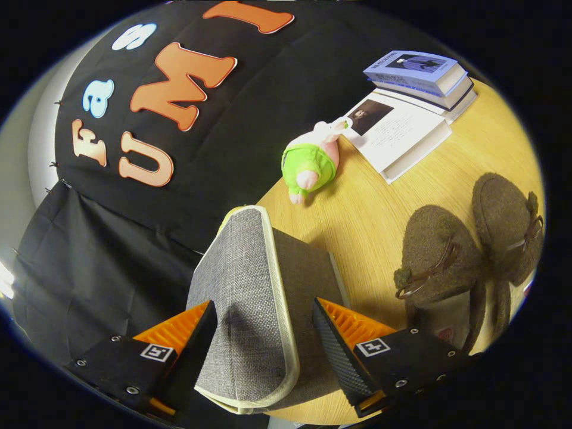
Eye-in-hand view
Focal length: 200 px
[request] I want to know how far the open book located at <403, 134> is from the camera.
[reply] About 24.7 centimetres.
[request] I want to know how far the spot at <363, 232> is from the camera.
[reply] About 28.5 centimetres.
[request] I want to know how far the small plush toy located at <313, 161> is from the camera.
[reply] About 34.2 centimetres.
[request] I want to know how far the wooden desk located at <382, 215> is from the camera.
[reply] About 27.0 centimetres.
[request] I want to know how far the spot at <348, 287> is from the camera.
[reply] About 25.3 centimetres.
[request] I want to know how far the spot at <371, 152> is from the camera.
[reply] About 30.0 centimetres.
